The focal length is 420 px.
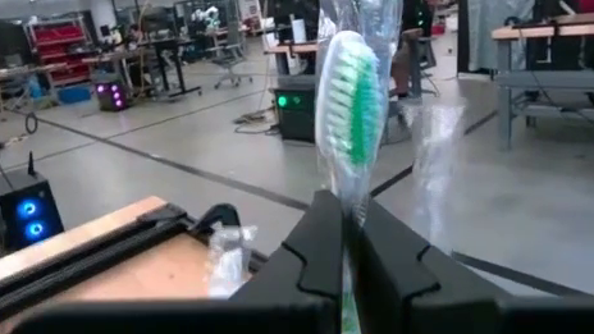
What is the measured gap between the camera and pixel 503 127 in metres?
2.886

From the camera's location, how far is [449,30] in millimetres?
5922

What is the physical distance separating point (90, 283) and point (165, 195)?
256.2 cm

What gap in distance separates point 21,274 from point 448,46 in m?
6.170

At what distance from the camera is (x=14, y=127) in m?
5.802

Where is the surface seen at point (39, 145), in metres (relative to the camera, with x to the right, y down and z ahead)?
(-3.070, -0.266, 4.992)

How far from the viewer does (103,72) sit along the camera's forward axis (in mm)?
6138

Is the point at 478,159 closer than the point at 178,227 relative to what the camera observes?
No

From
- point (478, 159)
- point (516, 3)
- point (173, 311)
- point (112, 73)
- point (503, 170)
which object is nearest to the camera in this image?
point (173, 311)

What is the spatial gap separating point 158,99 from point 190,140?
251.0 cm

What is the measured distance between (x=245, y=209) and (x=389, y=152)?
1256mm

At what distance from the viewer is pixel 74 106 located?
264.16 inches

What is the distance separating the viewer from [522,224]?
2021mm

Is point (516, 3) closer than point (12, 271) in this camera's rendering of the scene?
No

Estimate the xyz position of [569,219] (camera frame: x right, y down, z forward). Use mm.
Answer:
(1322, 254, 1989)

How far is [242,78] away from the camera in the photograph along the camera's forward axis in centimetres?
652.8

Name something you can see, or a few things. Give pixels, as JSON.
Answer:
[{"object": "wrapped green-bristled toothbrush", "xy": [351, 117]}]

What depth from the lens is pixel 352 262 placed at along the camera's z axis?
92mm
